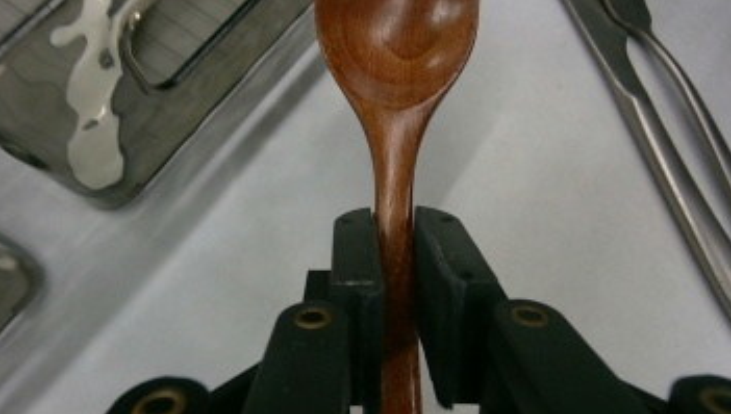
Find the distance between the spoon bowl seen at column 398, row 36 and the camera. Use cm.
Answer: Roughly 9.4 cm from the viewpoint.
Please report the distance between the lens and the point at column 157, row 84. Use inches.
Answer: That's 4.9 in.
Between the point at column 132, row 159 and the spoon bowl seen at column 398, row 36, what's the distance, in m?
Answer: That's roughly 0.092 m.
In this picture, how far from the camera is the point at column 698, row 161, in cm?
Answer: 17.6 cm from the camera.
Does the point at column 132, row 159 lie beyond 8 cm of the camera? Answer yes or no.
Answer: Yes
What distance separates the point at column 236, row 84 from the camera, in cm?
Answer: The depth is 16.6 cm.
